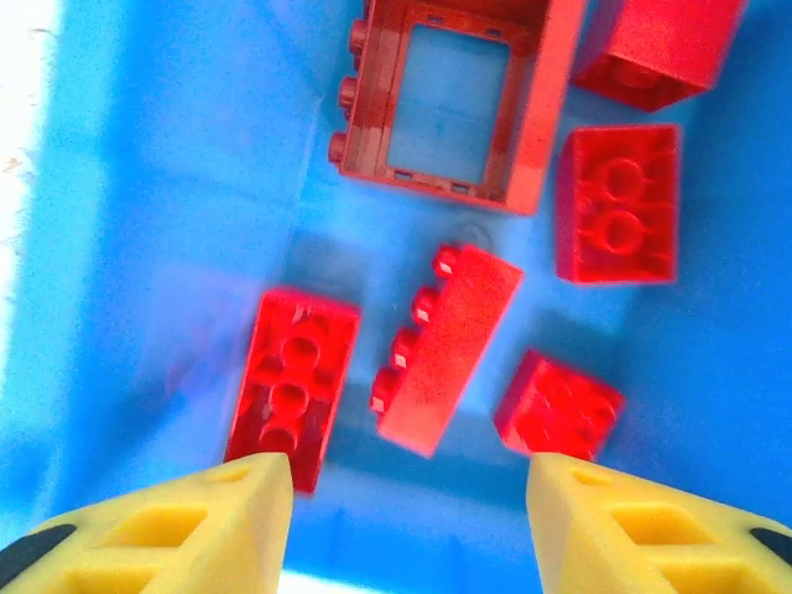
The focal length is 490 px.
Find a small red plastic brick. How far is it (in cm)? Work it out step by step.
Position in the image: (303, 333)
Opposite edges: (244, 377), (337, 401)
Size in the image = sqrt((337 - 244)^2 + (401 - 377)^2) = 96 px
True size ≈ 2.9 cm
Depth = focal length * true size / size in the image = 490 * 2.9 / 96 = 14.8 cm
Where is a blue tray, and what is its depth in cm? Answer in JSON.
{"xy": [191, 191], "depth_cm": 8.7}
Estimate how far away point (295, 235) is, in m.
0.171
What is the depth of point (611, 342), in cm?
18.0
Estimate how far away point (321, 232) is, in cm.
17.2
